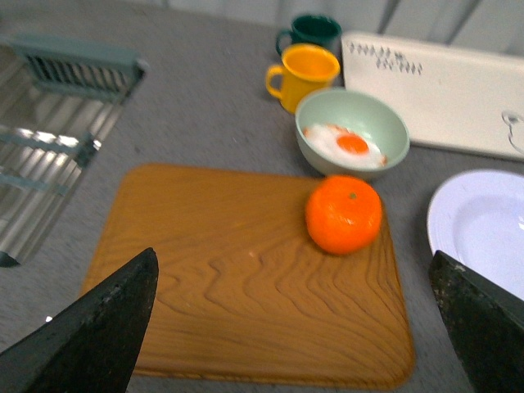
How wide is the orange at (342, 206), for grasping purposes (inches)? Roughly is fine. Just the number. 3
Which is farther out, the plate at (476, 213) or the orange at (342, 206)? plate
